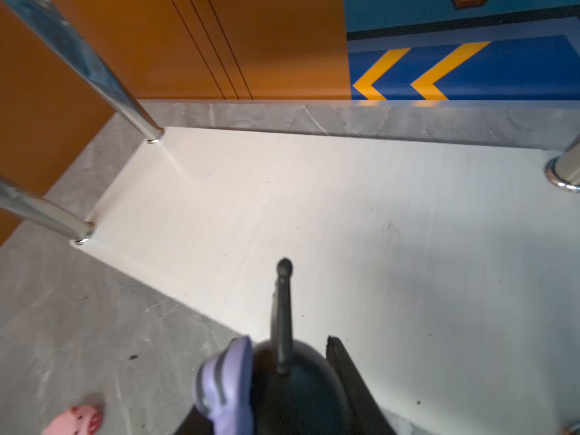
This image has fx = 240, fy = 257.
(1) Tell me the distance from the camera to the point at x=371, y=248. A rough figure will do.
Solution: That's 0.19 m.
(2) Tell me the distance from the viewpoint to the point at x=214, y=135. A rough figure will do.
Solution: It's about 0.32 m away.
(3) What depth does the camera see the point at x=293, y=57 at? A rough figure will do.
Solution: That's 0.38 m.
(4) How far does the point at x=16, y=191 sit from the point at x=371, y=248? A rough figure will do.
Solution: I'd say 0.35 m.
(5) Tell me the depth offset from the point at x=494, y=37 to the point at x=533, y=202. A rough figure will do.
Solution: Depth difference is -0.10 m.
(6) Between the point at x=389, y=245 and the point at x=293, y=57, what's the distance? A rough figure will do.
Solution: Approximately 0.33 m.
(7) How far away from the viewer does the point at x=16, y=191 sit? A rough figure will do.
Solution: Roughly 0.24 m from the viewpoint.
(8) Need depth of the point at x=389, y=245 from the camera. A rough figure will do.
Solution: Depth: 0.19 m.
